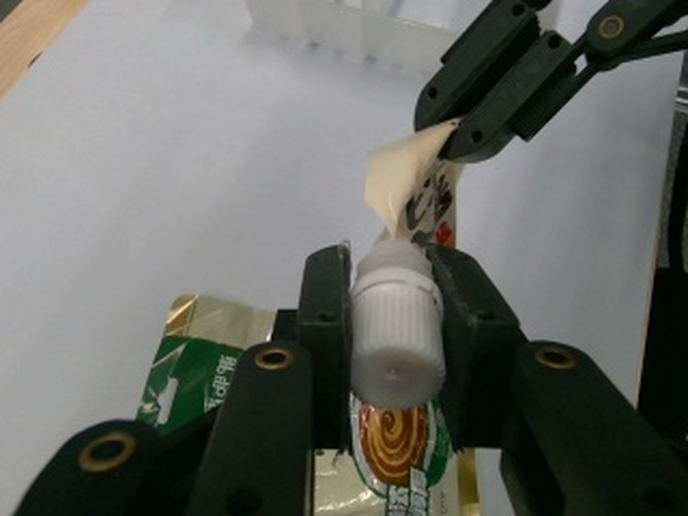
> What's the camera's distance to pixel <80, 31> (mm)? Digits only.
398
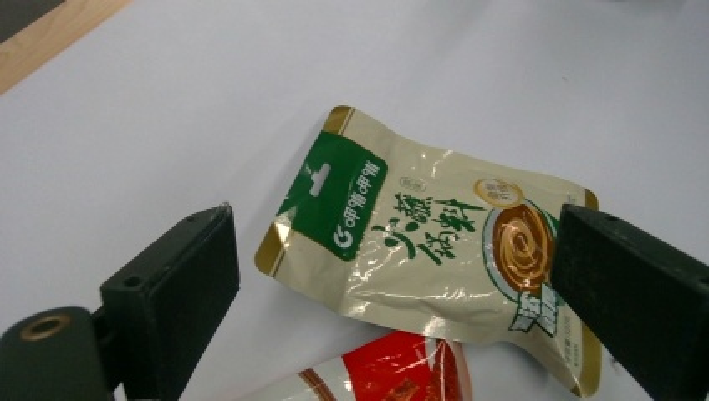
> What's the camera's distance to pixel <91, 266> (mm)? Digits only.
219
